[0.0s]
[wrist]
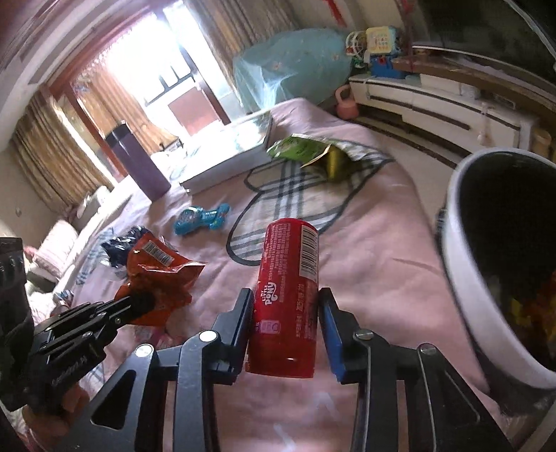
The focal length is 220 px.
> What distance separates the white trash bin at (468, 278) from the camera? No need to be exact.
The distance from the camera to the white trash bin at (468, 278) is 76 mm.
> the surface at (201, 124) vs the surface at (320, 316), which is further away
Measured from the camera, the farther of the surface at (201, 124) and the surface at (320, 316) is the surface at (201, 124).
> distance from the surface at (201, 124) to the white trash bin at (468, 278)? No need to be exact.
The 3D distance between the surface at (201, 124) and the white trash bin at (468, 278) comes to 3759 mm.
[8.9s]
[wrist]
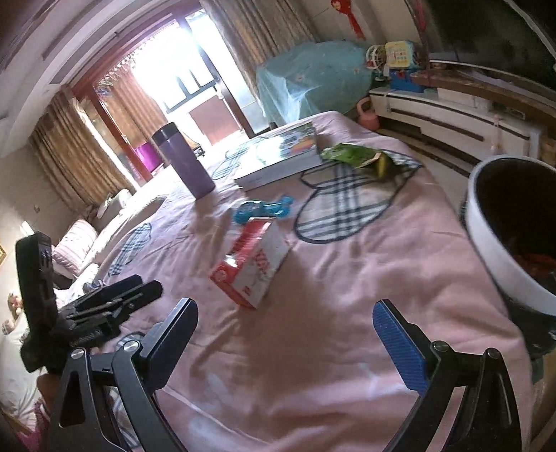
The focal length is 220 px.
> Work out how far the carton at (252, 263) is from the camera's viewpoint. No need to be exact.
The carton at (252, 263) sits 206 mm from the camera.
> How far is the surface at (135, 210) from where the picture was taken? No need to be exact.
The picture puts the surface at (135, 210) at a depth of 1427 mm.
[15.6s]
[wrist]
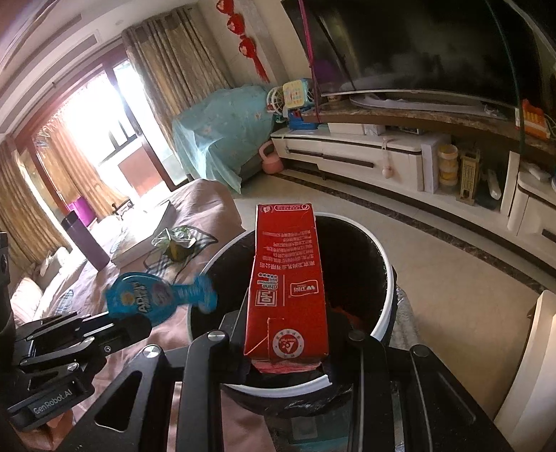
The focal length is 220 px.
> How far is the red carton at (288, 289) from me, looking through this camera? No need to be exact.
Looking through the camera, the red carton at (288, 289) is about 90 mm away.
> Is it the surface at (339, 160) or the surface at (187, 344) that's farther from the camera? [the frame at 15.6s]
Of the surface at (339, 160) and the surface at (187, 344), the one with the larger depth is the surface at (339, 160).
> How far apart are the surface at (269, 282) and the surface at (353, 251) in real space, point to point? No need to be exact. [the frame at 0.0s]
distance from the surface at (269, 282) to the surface at (353, 251) is roughly 76 mm
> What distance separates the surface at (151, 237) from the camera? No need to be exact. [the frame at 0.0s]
Seen from the camera, the surface at (151, 237) lies at a depth of 161 mm.
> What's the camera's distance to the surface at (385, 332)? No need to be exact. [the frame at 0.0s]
The surface at (385, 332) sits 107 mm from the camera.
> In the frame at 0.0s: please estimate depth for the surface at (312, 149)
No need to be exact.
The range from the camera to the surface at (312, 149) is 227 mm.
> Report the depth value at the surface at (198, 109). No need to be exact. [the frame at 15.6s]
The picture puts the surface at (198, 109) at a depth of 1793 mm.
